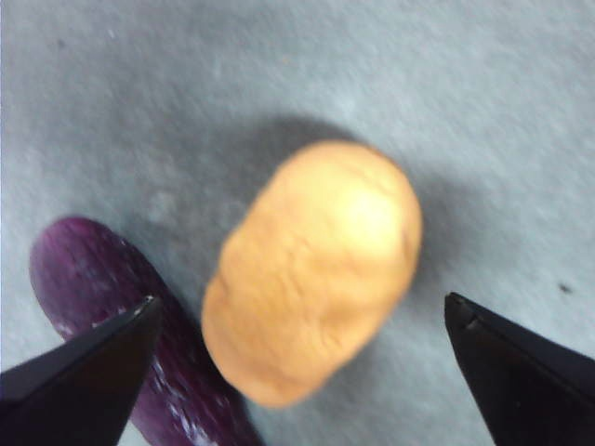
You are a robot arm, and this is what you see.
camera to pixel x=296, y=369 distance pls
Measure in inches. 5.5 in
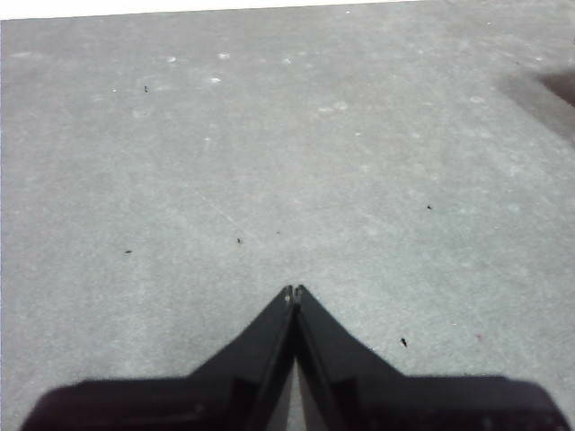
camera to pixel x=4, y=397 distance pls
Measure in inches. 7.8 in
